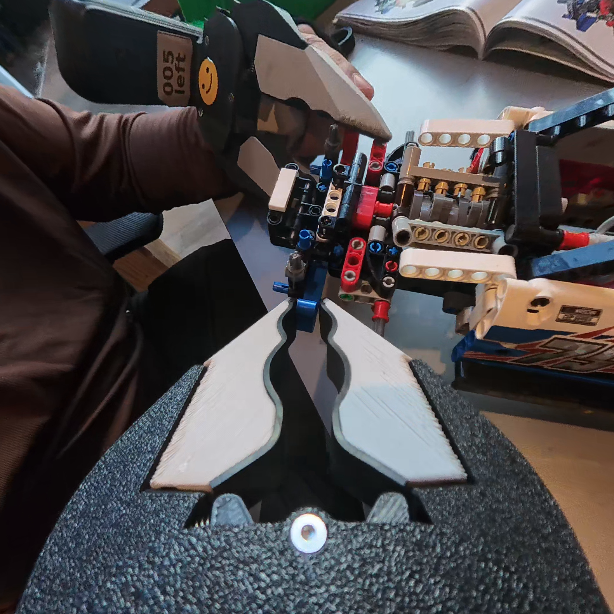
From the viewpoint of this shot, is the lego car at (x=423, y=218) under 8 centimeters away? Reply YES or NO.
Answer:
NO.
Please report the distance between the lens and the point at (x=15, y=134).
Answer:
32.4 centimeters.
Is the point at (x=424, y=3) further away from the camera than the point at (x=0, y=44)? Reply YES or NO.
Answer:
NO.
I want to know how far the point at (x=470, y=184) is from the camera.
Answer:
14.1 centimeters.
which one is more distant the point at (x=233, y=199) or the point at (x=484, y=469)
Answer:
The point at (x=233, y=199).
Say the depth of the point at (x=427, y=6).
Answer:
36.7 centimeters.
